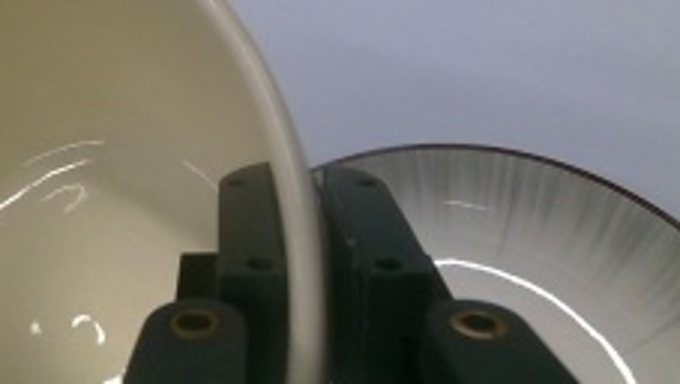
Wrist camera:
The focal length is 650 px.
**Question:** For this image, is the camera closer to the spot at (375, 91) or not, when compared with the spot at (537, 223)? (yes/no)
**Answer:** no

**Question:** depth of the spot at (657, 130)
No need to be exact.
**Answer:** 24 cm

**Question:** How far is it from the spot at (459, 106) over to the spot at (375, 91)? No need to be exact.
**Answer:** 3 cm

**Question:** How far back from the lens is the spot at (576, 364)? No need to be exact.
**Answer:** 20 cm

**Question:** depth from camera for the spot at (396, 76)
No need to be exact.
**Answer:** 28 cm

**Question:** Can you measure the spot at (396, 76) to the spot at (597, 25)? No need to be exact.
**Answer:** 8 cm

**Question:** What's the spatial distance between the spot at (576, 364) and the spot at (657, 130)? No need to be exact.
**Answer:** 9 cm

